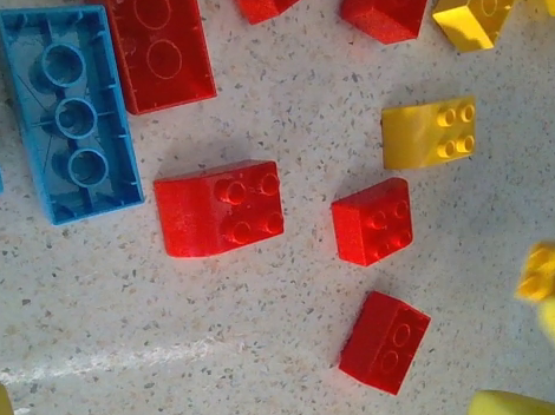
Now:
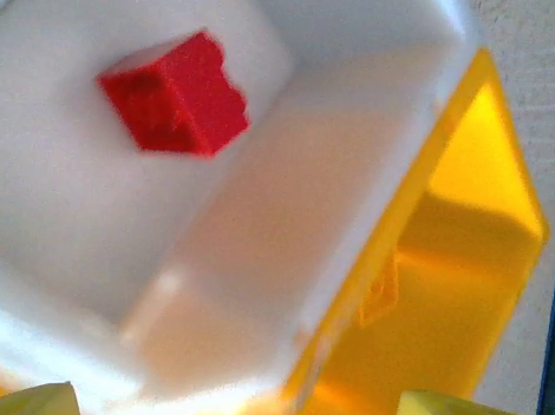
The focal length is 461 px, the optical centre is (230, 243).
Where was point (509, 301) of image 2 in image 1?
out of view
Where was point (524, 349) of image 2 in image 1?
out of view
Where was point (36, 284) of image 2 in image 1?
out of view
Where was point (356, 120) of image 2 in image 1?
out of view
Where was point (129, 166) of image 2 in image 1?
out of view
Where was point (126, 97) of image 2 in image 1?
out of view
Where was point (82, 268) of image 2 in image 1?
out of view
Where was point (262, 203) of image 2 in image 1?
out of view
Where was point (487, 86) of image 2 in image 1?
out of view
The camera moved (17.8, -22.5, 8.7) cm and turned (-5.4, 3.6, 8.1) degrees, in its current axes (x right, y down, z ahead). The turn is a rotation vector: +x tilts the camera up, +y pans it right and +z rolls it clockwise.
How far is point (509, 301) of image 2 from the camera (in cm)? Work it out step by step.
Same point in image 1: out of view, so can't triangulate
Depth by eye ≈ 21.5 cm
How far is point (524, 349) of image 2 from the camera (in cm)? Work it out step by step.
Same point in image 1: out of view, so can't triangulate
Depth by eye ≈ 44.5 cm
